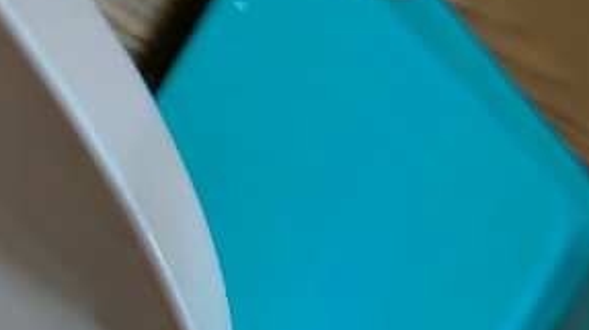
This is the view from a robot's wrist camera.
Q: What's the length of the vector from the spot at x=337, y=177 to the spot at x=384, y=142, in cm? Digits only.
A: 3.3
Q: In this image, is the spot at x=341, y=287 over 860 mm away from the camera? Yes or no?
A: no
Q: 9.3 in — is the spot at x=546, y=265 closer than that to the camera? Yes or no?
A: no
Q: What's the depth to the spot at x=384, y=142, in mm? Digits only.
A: 342
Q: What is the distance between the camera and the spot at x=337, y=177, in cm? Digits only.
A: 32.8
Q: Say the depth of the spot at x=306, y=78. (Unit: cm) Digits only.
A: 29.1
